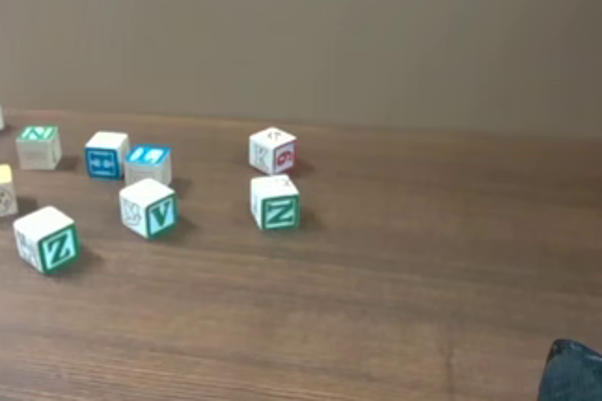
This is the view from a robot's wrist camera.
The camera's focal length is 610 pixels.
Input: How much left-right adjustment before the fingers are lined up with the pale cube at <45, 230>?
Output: 0.138 m left, more or less.
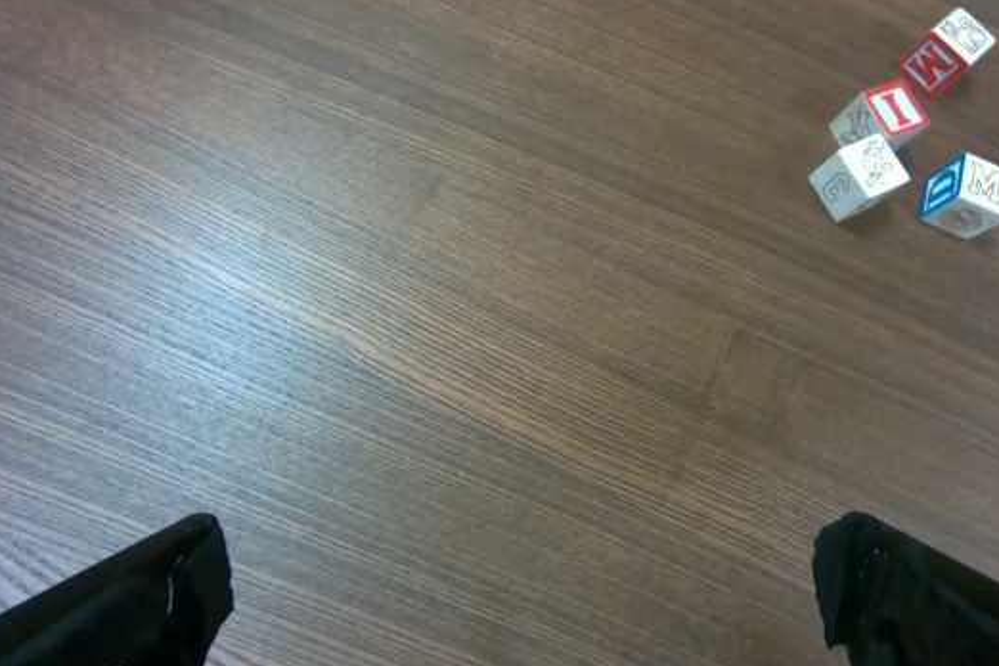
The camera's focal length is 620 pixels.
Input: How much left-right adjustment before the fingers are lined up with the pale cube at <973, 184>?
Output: 0.229 m right, more or less.
